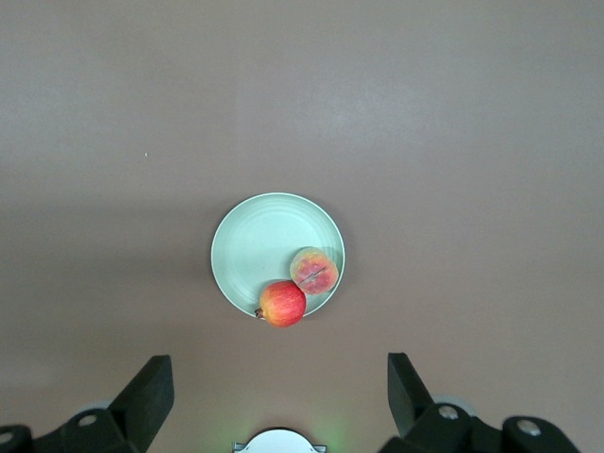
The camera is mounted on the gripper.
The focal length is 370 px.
Find the distance between the spot at pixel (159, 263) and the camera. (Unit: centimetres) About 63.6 cm
Find the distance between the spot at pixel (171, 197) and the camera. (Unit: centimetres) About 61.3 cm
Find the distance between the spot at pixel (448, 233) and the camera. (Unit: centimetres) About 63.2 cm
Find the distance between the spot at pixel (420, 374) and the camera. (Unit: centimetres) About 68.7 cm
Find the distance between the spot at pixel (357, 396) and the camera. (Unit: centimetres) About 69.5 cm
Find the distance between the spot at pixel (247, 18) and the camera. (Unit: centimetres) About 55.9 cm
